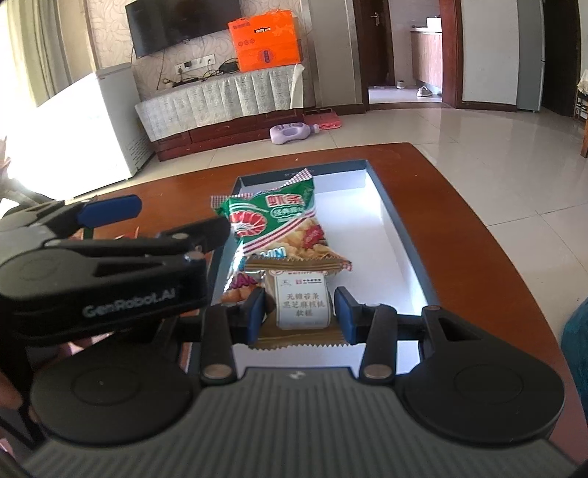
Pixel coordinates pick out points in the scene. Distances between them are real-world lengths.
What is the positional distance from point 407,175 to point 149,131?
192.9cm

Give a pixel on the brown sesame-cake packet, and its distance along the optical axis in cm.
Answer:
(300, 305), 11.8 cm

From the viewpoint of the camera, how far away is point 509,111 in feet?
6.69

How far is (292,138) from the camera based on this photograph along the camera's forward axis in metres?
1.67

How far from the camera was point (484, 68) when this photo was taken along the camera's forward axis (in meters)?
1.79

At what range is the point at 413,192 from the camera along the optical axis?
0.33m

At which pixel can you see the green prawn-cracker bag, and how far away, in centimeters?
(279,224), 20.4 centimeters

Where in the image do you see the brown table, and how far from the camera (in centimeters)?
(452, 206), 29.9 centimeters

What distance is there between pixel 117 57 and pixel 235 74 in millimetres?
1190

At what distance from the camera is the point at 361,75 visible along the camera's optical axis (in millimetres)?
1891

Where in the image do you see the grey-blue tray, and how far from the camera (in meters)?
(408, 254), 0.212 meters

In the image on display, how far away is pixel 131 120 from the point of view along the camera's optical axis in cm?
165.3

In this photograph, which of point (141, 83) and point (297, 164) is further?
point (141, 83)

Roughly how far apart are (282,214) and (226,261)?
81 mm

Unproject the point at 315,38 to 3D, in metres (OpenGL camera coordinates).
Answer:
(0.115, 1.410, -1.685)

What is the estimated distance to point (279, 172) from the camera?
0.33m

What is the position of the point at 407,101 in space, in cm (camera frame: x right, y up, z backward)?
(105.9, 122.9, -232.0)

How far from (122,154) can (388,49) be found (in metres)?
3.08

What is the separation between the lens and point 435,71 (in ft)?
7.76

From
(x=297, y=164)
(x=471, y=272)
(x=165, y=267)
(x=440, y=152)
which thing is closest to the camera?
(x=165, y=267)

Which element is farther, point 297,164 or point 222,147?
point 222,147
